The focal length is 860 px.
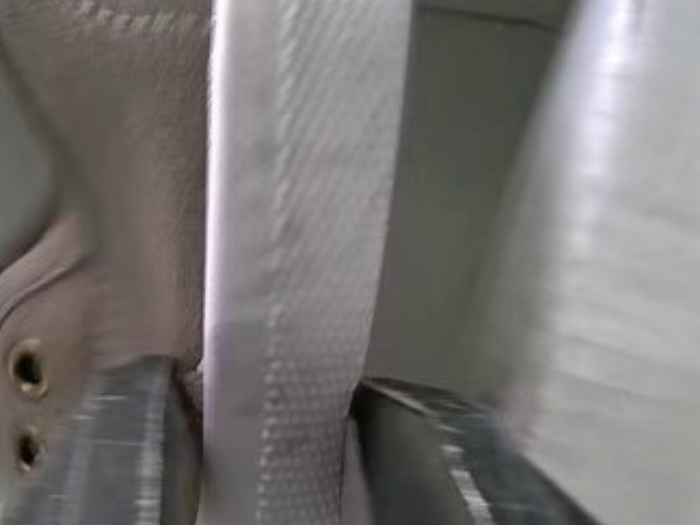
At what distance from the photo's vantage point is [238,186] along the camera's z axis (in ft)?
0.281

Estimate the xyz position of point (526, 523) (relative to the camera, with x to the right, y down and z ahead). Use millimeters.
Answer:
(14, 21, 70)

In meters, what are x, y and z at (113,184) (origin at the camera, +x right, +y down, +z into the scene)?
(-0.030, -0.010, 0.107)

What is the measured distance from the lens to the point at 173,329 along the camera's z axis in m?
0.105

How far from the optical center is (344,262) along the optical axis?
0.291 feet

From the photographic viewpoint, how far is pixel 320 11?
0.275 feet

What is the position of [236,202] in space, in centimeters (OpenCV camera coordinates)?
(-1.1, -0.6, 8.6)

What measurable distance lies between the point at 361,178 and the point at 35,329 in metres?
0.053

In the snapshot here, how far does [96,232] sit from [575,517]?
0.226 feet

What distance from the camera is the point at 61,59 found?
10.1cm

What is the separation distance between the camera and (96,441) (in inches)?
2.89

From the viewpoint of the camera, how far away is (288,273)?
0.288 feet

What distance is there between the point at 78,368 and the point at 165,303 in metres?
0.018

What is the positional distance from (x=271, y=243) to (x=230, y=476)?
0.027 metres

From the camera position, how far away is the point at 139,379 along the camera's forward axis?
0.289 ft

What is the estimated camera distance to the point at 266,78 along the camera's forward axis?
84 mm

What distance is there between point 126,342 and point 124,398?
0.026 meters

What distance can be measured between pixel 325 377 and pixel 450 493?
0.024m
